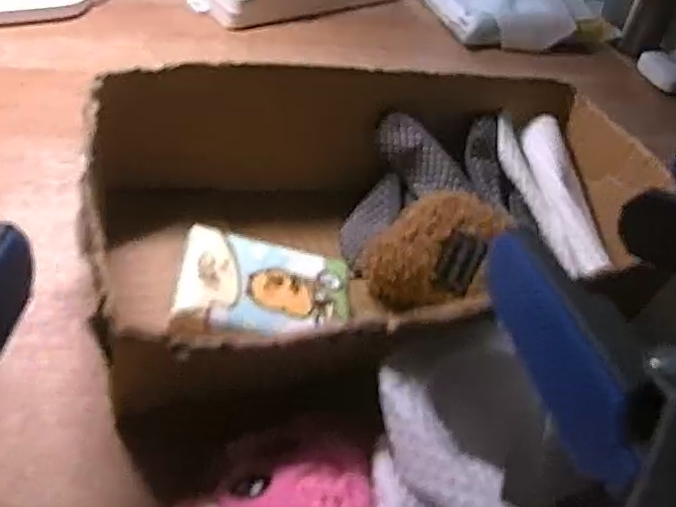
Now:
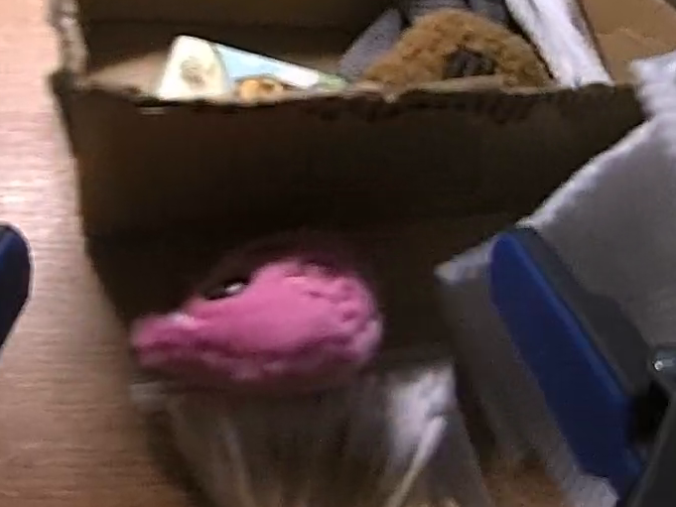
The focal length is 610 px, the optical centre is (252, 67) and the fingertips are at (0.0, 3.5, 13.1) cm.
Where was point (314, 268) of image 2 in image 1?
[322, 467]
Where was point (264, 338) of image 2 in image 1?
out of view
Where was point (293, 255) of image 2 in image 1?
[305, 458]
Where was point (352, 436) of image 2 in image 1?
out of view
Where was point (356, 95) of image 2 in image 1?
[361, 325]
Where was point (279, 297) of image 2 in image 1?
[294, 503]
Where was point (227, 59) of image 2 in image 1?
[239, 251]
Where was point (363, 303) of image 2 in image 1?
[362, 496]
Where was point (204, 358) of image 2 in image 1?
out of view
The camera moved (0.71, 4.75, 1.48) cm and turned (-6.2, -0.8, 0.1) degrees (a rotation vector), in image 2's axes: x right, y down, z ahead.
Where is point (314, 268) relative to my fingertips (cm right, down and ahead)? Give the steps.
In image 1: (322, 467)
Lens distortion: too large to triangulate
Depth by eye ≈ 13.4 cm
Right of the camera ≈ 1.4 cm
Down from the camera ≈ 4.6 cm
From the fingertips = (right, down, depth) - fingertips = (1.4, 4.6, 13.4) - (0.0, 3.5, 13.1) = (1.4, 1.1, 0.3) cm
Between the fingers? maybe
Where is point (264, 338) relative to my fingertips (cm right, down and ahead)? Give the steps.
In image 1: out of view, so can't triangulate
Depth by eye ≈ 11.2 cm
Right of the camera ≈ 0.2 cm
Down from the camera ≈ 5.4 cm
From the fingertips = (right, down, depth) - fingertips = (0.2, 5.4, 11.2) - (0.0, 3.5, 13.1) = (0.2, 1.9, -1.9) cm
Between the fingers? maybe
